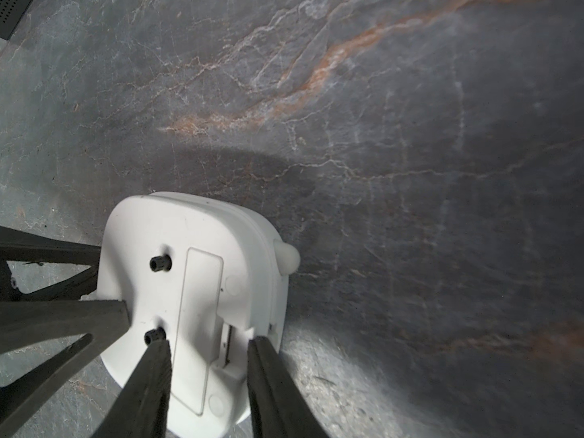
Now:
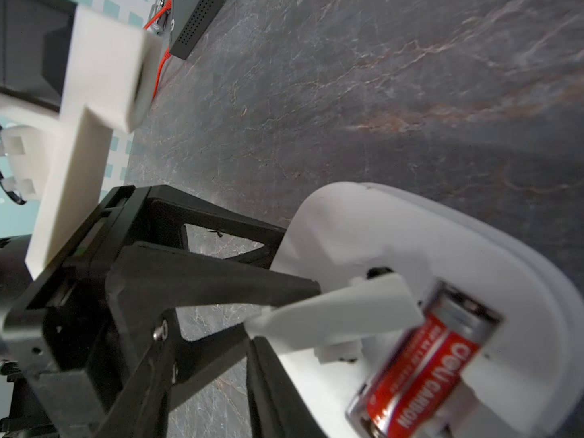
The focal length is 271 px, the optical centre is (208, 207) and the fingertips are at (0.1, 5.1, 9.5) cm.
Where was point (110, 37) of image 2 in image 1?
out of view
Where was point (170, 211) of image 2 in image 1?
out of view
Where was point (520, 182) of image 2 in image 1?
[257, 174]
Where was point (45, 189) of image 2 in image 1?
out of view
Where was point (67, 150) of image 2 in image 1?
out of view
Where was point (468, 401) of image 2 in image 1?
[228, 330]
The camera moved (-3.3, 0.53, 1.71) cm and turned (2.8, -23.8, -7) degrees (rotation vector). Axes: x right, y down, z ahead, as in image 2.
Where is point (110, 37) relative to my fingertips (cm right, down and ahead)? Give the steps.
Same point in image 1: out of view, so can't triangulate
Estimated depth ≈ 8.2 cm
Right of the camera ≈ -3.0 cm
Down from the camera ≈ -4.8 cm
From the fingertips = (right, down, depth) − fingertips = (-3.0, -4.8, 8.2) − (0.1, 5.1, 9.5) = (-3.1, -9.9, -1.3) cm
Would the fingertips close on that exact spot? no
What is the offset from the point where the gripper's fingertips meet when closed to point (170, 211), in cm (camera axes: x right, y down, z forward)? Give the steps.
Same point in image 1: out of view, so can't triangulate
Estimated depth ≈ 14.3 cm
Right of the camera = (x − centre x) × depth / focal length = (170 − 208) × 14.3 / 271 = -2.0 cm
Down from the camera = (y − centre y) × depth / focal length = (211 − 207) × 14.3 / 271 = 0.2 cm
From the fingertips = (right, down, depth) − fingertips = (-2.0, 0.2, 14.3) − (0.1, 5.1, 9.5) = (-2.1, -4.9, 4.8) cm
Would the fingertips close on that exact spot? no
